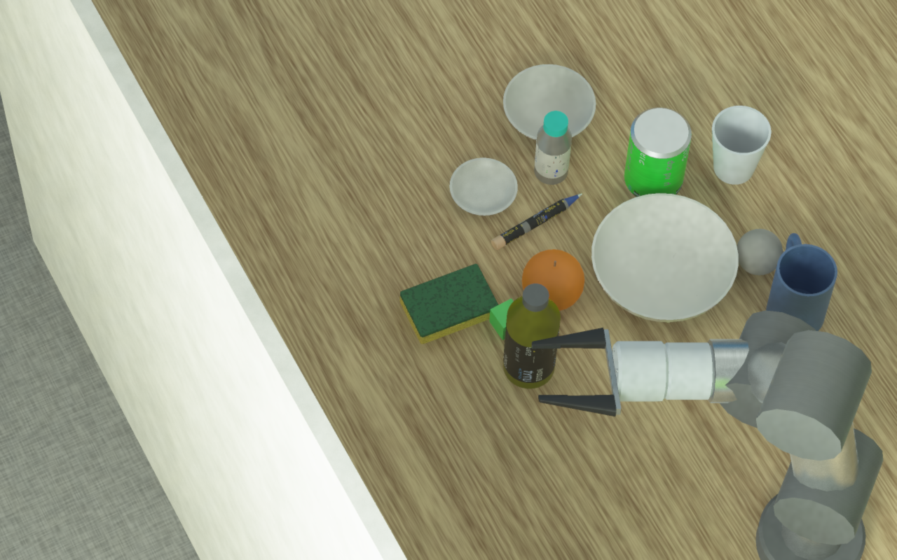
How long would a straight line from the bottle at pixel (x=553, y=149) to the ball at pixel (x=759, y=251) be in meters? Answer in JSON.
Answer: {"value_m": 0.28}
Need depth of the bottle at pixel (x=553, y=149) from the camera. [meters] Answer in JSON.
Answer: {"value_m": 3.26}
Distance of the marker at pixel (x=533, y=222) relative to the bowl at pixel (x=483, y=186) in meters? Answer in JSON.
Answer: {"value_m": 0.08}
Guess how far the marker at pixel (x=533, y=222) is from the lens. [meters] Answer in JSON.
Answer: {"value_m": 3.28}
